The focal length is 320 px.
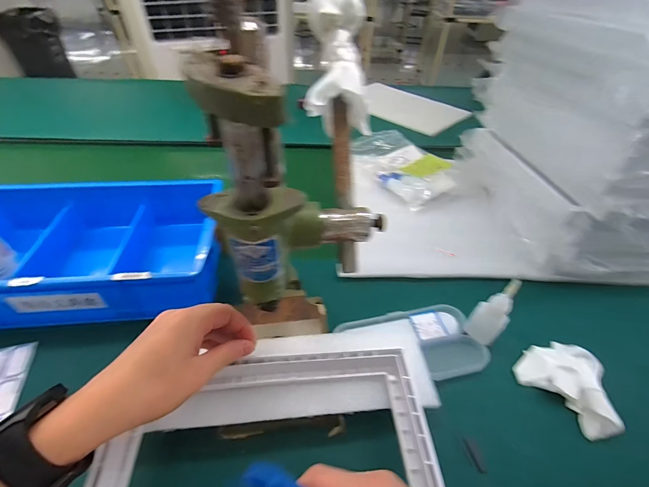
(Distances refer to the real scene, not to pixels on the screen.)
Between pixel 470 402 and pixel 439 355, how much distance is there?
2.28 inches

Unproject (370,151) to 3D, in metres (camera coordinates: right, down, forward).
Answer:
(0.105, -0.211, 0.729)

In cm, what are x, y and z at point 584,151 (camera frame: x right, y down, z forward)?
(32.1, -11.3, 39.4)

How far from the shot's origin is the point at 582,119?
393 mm

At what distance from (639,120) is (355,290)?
0.369m

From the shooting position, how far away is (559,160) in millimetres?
435

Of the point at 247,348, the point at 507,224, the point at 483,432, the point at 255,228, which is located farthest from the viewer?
the point at 507,224

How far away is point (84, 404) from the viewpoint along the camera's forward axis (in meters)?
0.211

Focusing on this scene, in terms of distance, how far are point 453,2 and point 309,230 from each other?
2665 millimetres

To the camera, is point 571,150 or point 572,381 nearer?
point 572,381

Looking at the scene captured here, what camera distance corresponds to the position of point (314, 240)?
0.260 metres

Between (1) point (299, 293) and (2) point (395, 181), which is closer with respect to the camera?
(1) point (299, 293)

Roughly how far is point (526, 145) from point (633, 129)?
0.162 m

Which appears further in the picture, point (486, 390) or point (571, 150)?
point (571, 150)

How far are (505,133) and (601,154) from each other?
188mm

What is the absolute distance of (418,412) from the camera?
0.947 feet

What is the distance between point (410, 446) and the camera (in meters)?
0.283

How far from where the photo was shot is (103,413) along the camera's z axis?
0.685 feet

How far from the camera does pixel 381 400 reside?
31.9 centimetres

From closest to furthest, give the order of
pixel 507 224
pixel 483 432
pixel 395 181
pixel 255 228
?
pixel 255 228 < pixel 483 432 < pixel 507 224 < pixel 395 181

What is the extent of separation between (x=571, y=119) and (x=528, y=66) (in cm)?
13.1

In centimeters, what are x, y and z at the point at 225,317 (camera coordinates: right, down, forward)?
(-9.0, 6.7, 28.8)

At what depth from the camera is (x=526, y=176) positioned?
496mm
